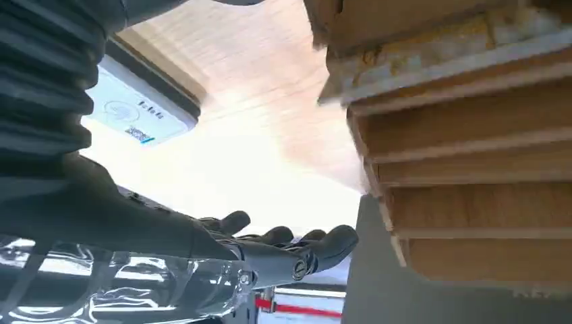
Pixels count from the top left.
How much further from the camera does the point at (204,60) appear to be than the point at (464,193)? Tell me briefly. 79mm farther.
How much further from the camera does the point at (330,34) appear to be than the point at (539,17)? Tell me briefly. 42mm farther.
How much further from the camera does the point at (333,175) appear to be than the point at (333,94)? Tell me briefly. 307mm farther.
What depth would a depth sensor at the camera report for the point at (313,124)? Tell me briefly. About 291mm from the camera.
